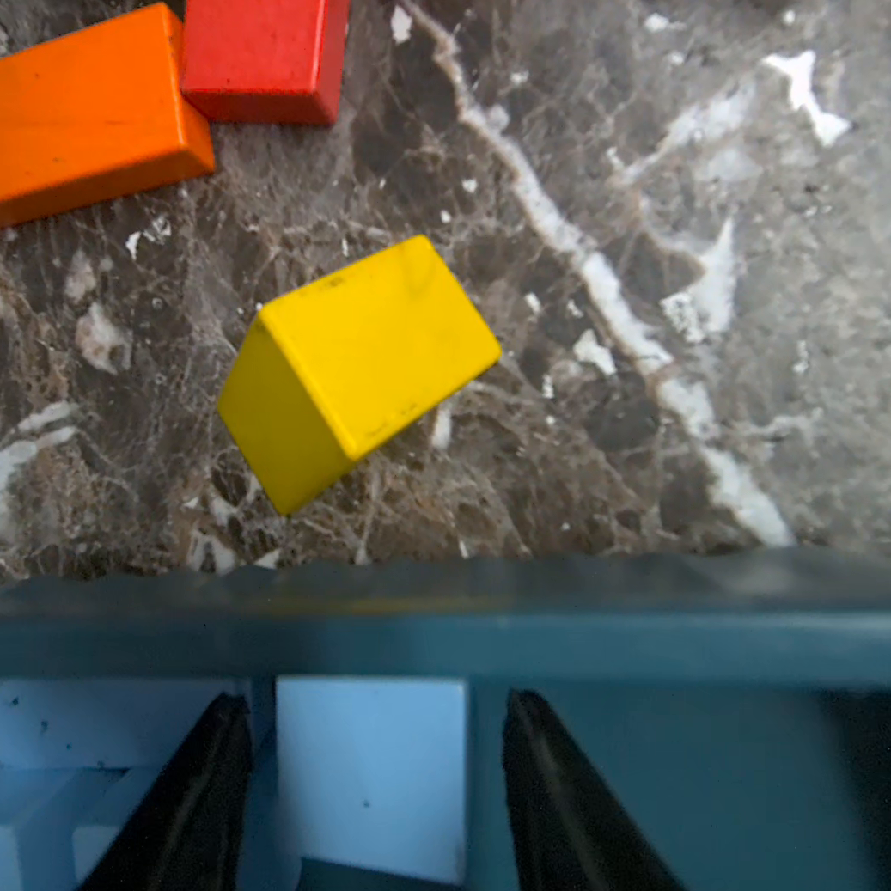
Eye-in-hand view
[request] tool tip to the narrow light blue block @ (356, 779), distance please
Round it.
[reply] Distance is 1 cm.
